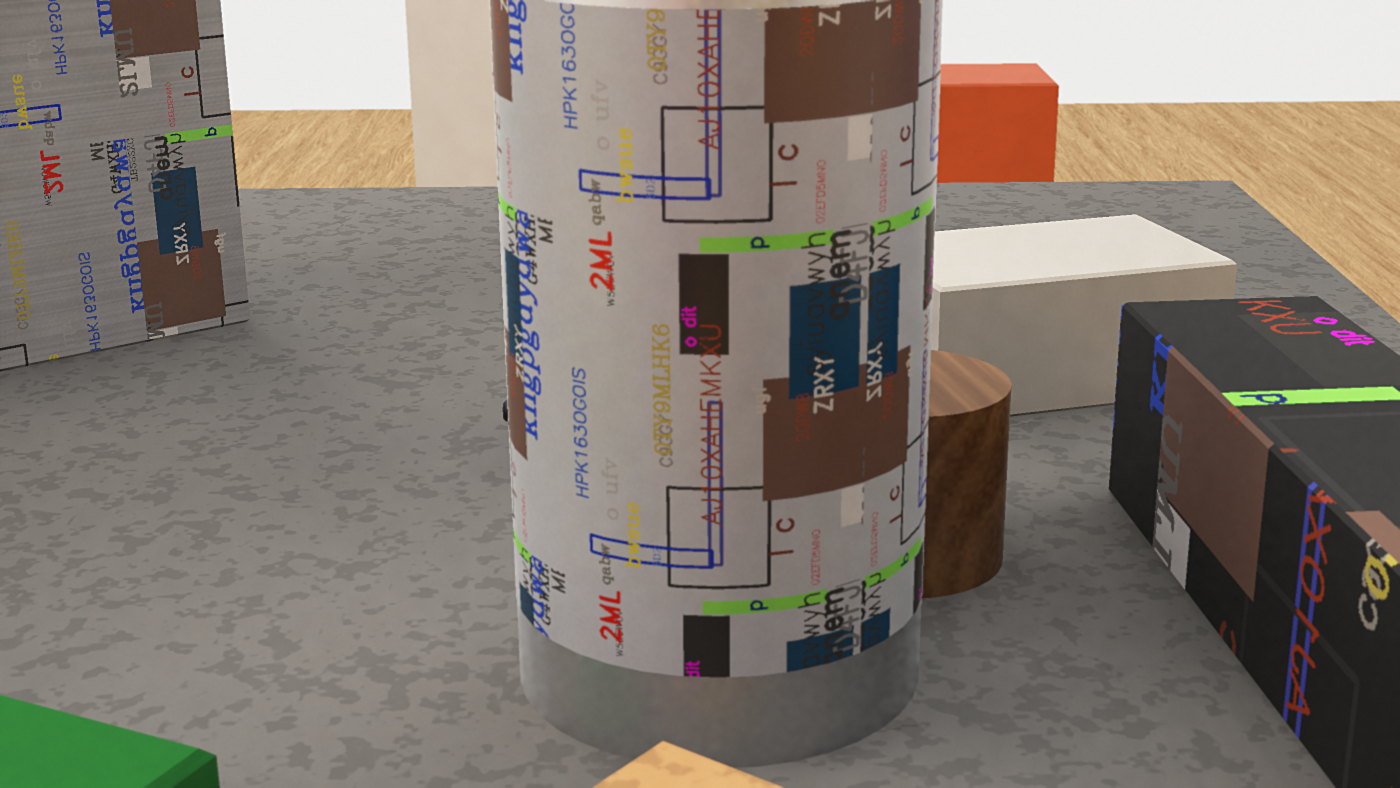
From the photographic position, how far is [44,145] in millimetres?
440

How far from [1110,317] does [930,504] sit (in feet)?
0.36

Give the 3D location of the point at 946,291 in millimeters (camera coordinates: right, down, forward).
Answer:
(52, -22, 398)

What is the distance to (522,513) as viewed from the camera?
0.927 ft

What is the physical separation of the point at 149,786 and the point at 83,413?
0.21 m

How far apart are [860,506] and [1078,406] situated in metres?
0.16

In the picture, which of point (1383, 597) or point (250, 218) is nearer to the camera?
point (1383, 597)

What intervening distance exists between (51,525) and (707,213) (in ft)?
0.58

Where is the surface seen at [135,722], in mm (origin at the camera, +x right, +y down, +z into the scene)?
(-87, 51, 289)

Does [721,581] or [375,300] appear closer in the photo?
[721,581]

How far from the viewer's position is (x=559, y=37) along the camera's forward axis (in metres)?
0.25

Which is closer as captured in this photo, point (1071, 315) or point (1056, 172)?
point (1071, 315)

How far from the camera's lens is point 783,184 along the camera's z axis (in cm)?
24.7

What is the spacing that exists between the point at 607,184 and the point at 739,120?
0.066 ft

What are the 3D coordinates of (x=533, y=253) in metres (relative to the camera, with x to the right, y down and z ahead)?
(-0.023, -0.020, 0.262)

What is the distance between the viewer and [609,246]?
0.25 meters

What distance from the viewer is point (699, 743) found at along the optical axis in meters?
0.27

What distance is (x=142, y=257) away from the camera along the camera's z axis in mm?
462

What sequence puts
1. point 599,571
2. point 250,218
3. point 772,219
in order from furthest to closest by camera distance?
1. point 250,218
2. point 599,571
3. point 772,219

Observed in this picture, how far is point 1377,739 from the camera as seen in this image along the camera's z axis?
25.3 centimetres

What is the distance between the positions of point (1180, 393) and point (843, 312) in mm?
96

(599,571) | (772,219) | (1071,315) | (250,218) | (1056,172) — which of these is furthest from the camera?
(1056,172)

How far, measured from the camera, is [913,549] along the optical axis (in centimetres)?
28.4
